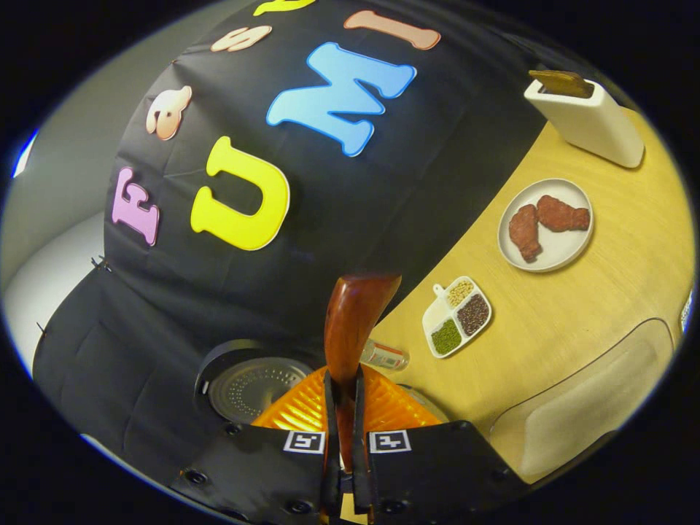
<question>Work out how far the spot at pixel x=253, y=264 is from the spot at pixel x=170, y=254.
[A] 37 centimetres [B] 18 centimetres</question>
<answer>A</answer>
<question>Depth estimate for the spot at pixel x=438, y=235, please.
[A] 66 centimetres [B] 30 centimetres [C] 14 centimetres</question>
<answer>A</answer>
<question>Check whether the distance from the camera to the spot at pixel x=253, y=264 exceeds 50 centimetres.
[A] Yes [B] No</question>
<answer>A</answer>
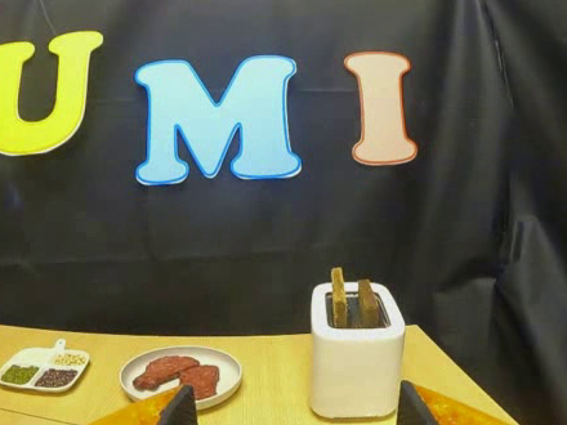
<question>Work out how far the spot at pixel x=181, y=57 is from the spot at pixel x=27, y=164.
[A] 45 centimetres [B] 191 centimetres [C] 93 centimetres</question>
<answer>A</answer>
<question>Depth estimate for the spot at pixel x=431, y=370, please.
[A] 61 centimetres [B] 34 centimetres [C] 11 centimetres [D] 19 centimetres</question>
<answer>A</answer>
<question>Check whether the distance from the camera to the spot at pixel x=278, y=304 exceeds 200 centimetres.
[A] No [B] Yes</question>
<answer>A</answer>
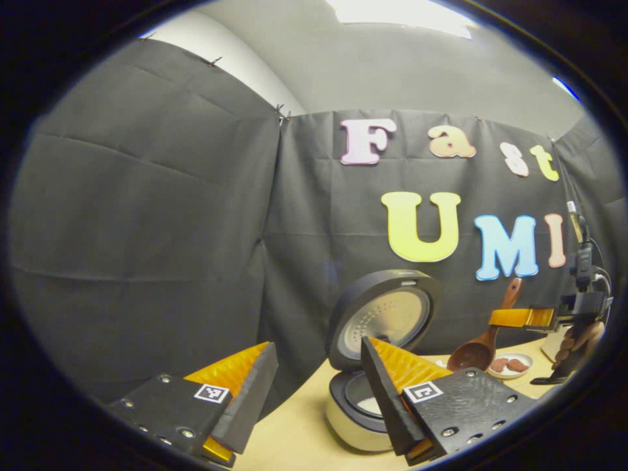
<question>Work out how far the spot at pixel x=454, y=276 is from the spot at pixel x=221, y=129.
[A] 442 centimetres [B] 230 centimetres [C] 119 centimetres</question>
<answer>C</answer>
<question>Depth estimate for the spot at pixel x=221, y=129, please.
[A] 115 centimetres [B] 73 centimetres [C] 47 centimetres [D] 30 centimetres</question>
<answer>B</answer>
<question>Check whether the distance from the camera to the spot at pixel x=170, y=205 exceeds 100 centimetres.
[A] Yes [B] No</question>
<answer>B</answer>
